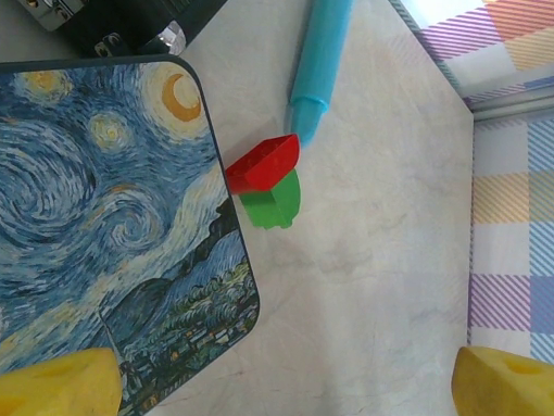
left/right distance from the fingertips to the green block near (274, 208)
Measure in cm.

0.5 cm left.

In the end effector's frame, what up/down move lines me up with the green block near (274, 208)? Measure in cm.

It's 5.3 cm down.

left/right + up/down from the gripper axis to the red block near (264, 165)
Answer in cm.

Move 1.1 cm left and 2.4 cm down.

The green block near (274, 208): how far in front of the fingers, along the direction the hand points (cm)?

19.2 cm along the approach axis.

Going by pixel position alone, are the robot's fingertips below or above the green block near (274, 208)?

The robot's fingertips appear below the green block near (274, 208) in the photo.

